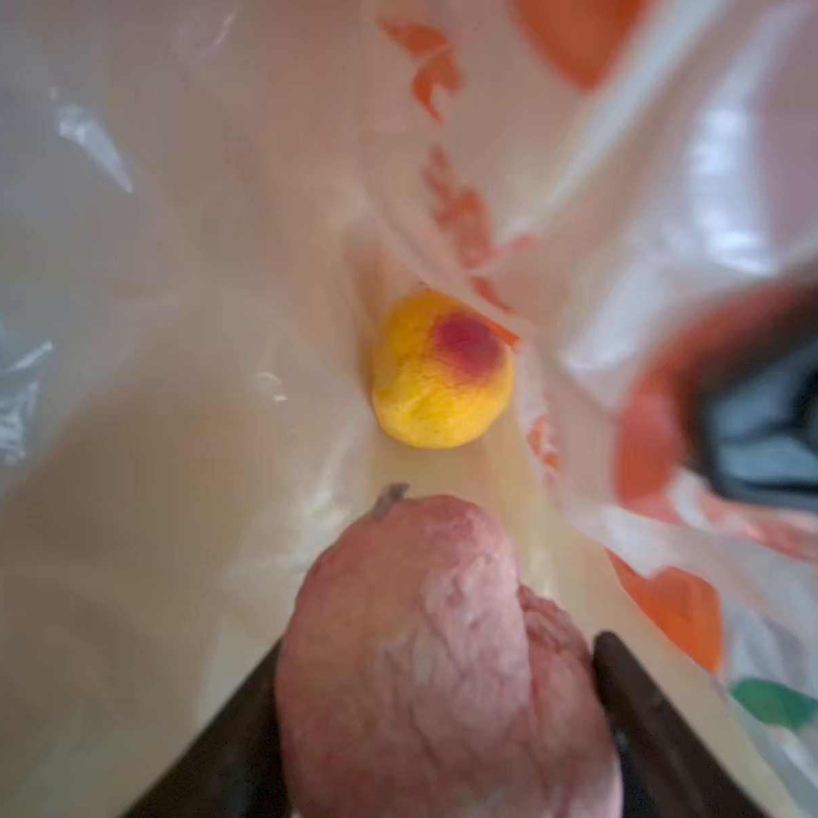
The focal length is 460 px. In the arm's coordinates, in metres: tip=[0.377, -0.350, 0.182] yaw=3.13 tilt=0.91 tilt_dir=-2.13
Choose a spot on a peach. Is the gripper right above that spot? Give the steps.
Peach: pixel (444, 658)
Going straight down, the gripper lands at: (448, 654)
Error right in the image ≈ -0.016 m
Error up in the image ≈ 0.006 m
Image right, in the arm's axes = (cos(yaw), sin(yaw)) = (cos(3.13), sin(3.13)) = (-1.000, 0.012)
Image up, in the arm's axes = (-sin(yaw), cos(yaw)) = (-0.012, -1.000)
Move = error right * image right + error up * image up = -0.016 * (-1.000, 0.012) + 0.006 * (-0.012, -1.000) = (0.016, -0.006) m
Goal = tip + move = (0.377, -0.350) + (0.016, -0.006) = (0.393, -0.356) m
Length of the move = sqrt(0.016^2 + (-0.006)^2) = 0.017 m
Lined up (within 0.02 m)? 0.017 < 0.02, so yes
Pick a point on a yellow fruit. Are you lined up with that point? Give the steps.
Yellow fruit: pixel (441, 375)
Going straight down, the gripper lands at: (448, 654)
Error right in the image ≈ 0.044 m
Error up in the image ≈ 0.086 m
Image right, in the arm's axes = (cos(yaw), sin(yaw)) = (cos(3.13), sin(3.13)) = (-1.000, 0.012)
Image up, in the arm's axes = (-sin(yaw), cos(yaw)) = (-0.012, -1.000)
Move = error right * image right + error up * image up = 0.044 * (-1.000, 0.012) + 0.086 * (-0.012, -1.000) = (-0.045, -0.085) m
Goal = tip + move = (0.377, -0.350) + (-0.045, -0.085) = (0.332, -0.435) m
Length of the move = sqrt((-0.045)^2 + (-0.085)^2) = 0.096 m
Lined up (within 0.02 m)? 0.096 >= 0.02, so no
